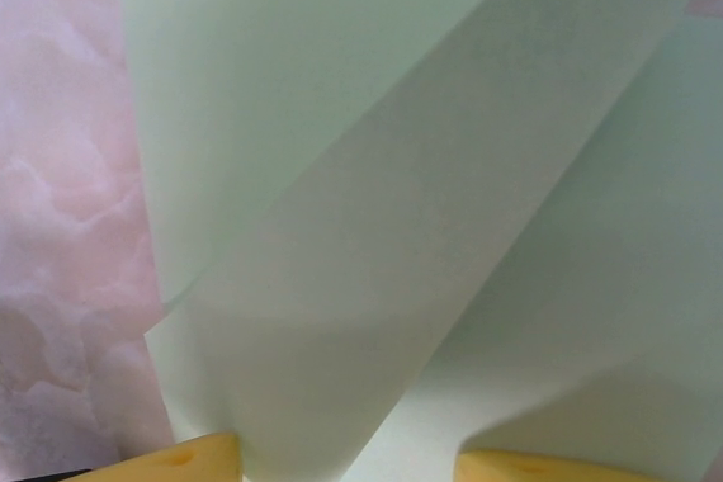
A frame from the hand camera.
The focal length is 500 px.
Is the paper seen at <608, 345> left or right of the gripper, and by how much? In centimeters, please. Right 3 cm
